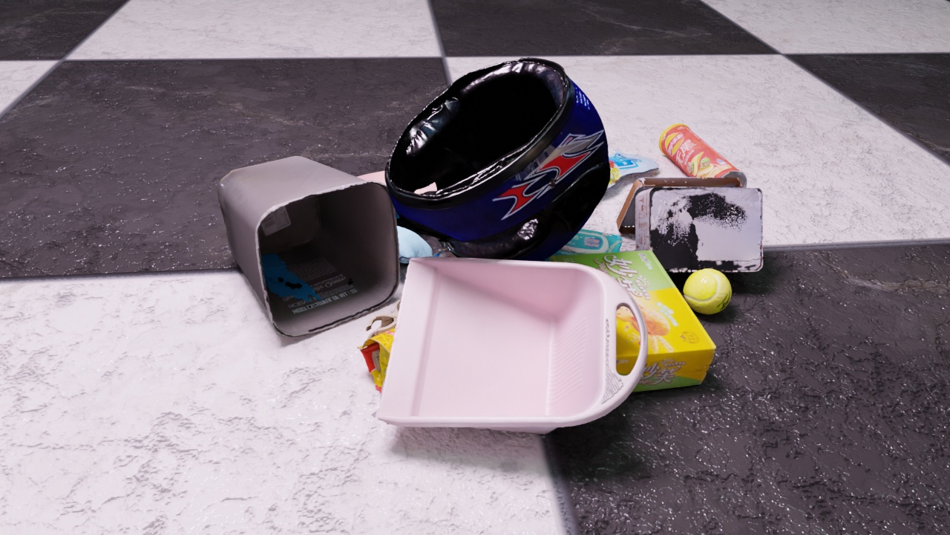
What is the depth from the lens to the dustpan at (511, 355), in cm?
77.6
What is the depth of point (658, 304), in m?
0.876
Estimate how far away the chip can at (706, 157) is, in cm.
132.0
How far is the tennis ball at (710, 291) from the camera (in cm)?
97.9
